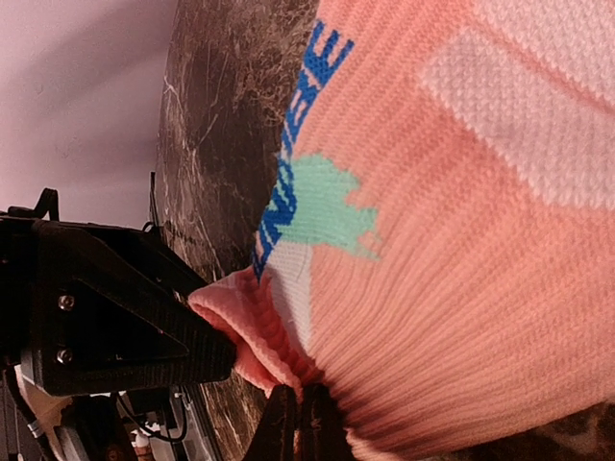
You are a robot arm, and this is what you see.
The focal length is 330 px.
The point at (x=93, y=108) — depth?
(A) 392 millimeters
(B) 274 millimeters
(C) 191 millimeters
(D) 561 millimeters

A

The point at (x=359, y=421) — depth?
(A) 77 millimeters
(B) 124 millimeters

A

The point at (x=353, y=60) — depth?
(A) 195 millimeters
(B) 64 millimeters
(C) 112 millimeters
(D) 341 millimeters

B

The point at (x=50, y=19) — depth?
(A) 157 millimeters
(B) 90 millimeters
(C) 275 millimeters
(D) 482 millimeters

C

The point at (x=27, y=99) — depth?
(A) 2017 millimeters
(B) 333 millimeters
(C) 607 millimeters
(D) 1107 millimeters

B

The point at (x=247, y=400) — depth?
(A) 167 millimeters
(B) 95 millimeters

A

